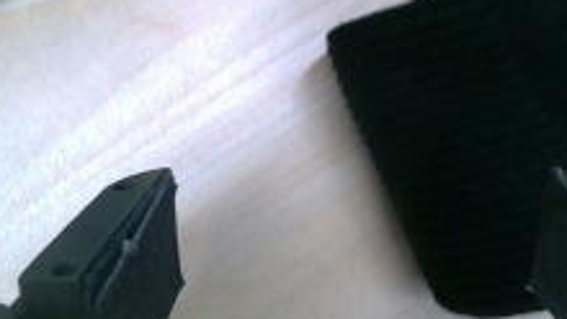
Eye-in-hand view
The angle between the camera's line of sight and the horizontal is 76°.
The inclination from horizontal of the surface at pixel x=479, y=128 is 33°.
